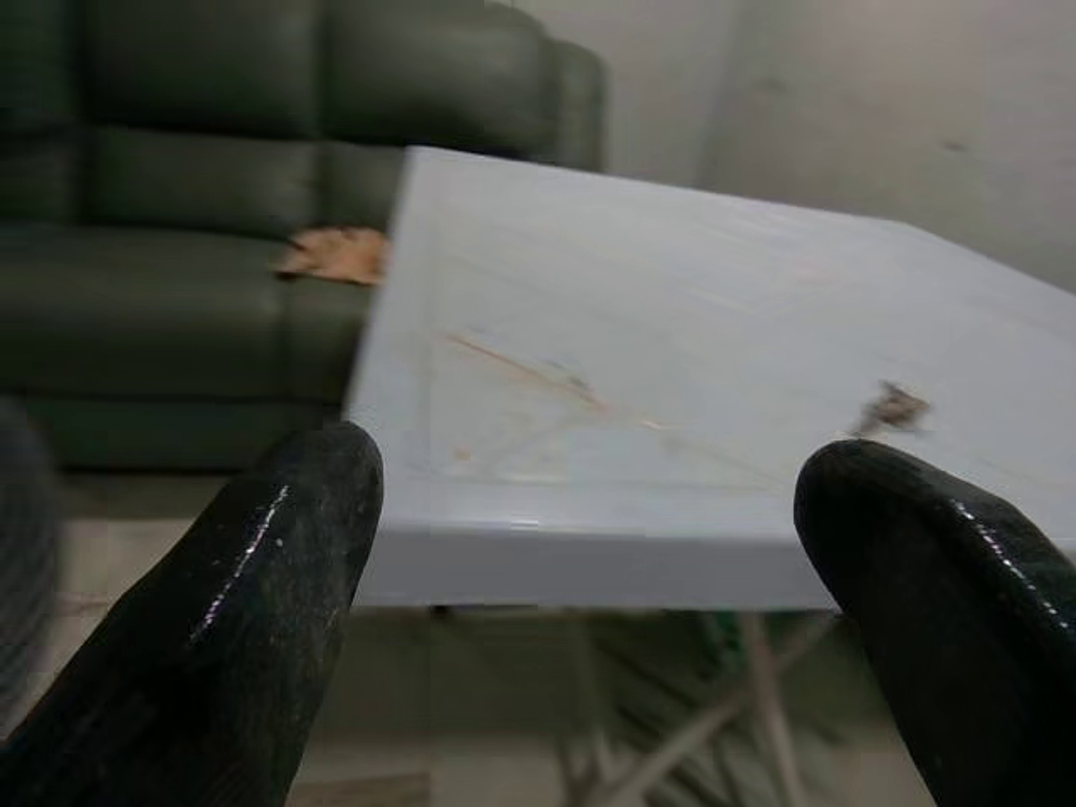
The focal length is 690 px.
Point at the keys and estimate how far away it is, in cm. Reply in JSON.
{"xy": [891, 409], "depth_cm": 39.4}
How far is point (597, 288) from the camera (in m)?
0.514
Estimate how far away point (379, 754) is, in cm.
85.9
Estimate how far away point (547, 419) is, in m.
0.328
